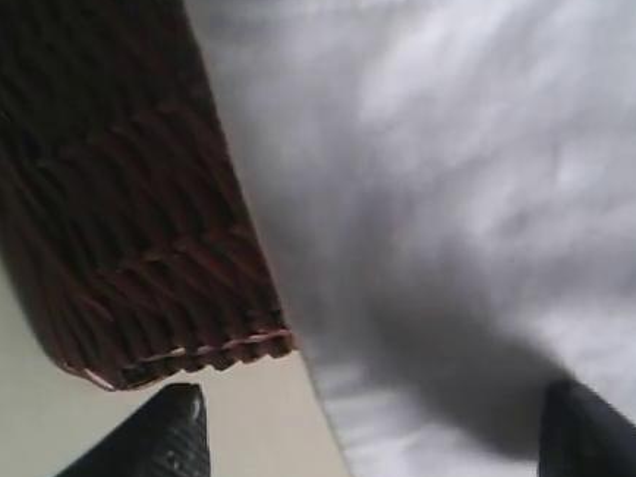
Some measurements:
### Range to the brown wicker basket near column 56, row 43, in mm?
~226mm

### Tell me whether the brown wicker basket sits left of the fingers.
Yes

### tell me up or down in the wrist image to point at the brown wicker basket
Up

